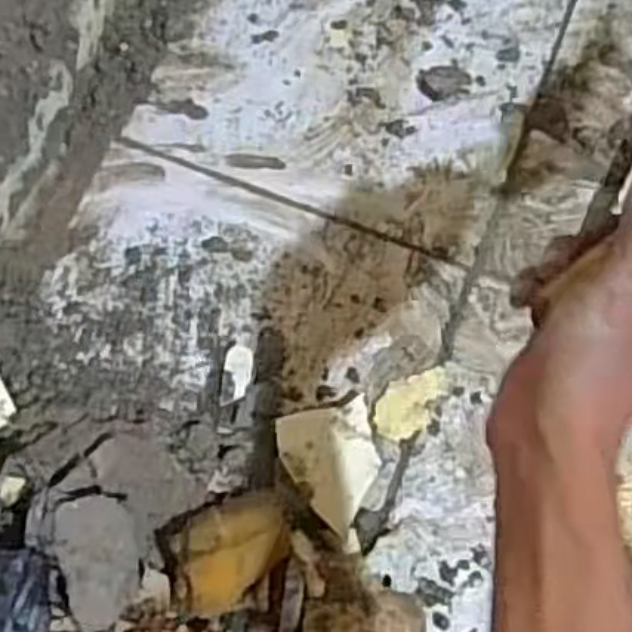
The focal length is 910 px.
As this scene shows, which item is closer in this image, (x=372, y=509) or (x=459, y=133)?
(x=372, y=509)

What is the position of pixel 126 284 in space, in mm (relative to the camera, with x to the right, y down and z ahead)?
(-140, -25, 692)

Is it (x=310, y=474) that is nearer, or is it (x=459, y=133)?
(x=310, y=474)

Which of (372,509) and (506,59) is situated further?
(506,59)

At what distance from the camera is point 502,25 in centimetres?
74.1

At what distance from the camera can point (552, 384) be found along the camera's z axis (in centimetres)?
37.9

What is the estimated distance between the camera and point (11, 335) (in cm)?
66.9

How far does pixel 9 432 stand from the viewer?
0.651 meters

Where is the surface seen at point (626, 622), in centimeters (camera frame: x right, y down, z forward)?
(12.4, 12.1, 36.1)

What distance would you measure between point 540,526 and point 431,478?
0.271m

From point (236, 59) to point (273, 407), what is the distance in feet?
0.949

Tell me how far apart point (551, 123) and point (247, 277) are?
273mm

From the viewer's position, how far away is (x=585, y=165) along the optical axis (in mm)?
701

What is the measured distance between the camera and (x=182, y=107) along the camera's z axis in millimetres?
730

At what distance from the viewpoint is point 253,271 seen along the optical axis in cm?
68.9

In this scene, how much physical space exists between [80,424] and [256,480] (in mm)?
127

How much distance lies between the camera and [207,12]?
2.460 feet

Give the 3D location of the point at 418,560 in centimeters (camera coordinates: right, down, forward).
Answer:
(7.1, 16.4, 62.6)

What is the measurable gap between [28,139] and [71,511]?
269 millimetres

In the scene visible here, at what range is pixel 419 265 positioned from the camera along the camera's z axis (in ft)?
2.246

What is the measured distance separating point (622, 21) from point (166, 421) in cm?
49.3
